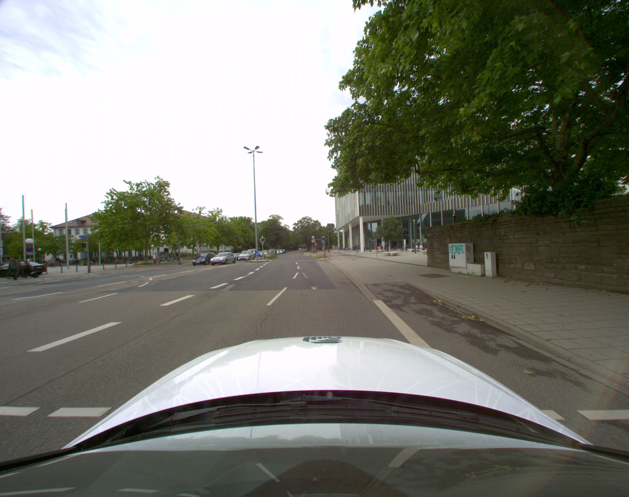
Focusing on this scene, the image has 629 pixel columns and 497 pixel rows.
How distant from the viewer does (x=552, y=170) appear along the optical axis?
401 inches

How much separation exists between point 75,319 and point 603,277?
42.1ft

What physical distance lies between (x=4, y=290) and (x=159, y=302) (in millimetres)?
12655

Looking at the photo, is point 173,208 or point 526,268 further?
point 173,208

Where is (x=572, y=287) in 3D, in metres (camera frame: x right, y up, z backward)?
(6.82, -1.09, -6.33)

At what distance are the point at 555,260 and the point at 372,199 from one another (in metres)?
47.7

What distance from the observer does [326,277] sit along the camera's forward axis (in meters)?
12.2

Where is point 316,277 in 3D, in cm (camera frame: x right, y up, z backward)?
(-12, -156, -1236)

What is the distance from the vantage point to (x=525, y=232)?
790 centimetres

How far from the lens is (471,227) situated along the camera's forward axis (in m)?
10.4

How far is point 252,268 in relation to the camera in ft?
62.3

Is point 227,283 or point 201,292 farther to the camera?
point 227,283

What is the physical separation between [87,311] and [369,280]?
9.24m

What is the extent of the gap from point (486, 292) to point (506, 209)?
421 cm

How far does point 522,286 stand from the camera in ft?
22.5

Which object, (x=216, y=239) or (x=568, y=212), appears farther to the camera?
(x=216, y=239)

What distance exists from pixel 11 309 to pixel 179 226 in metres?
31.2

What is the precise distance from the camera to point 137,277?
14931mm

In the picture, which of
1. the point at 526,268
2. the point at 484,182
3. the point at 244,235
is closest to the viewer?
the point at 526,268

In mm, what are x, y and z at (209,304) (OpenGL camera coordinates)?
(-2987, -1553, -6408)

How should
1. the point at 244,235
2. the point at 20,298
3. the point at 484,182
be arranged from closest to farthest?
the point at 20,298
the point at 484,182
the point at 244,235

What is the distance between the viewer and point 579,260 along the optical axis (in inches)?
254

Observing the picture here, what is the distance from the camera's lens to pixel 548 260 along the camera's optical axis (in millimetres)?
7234
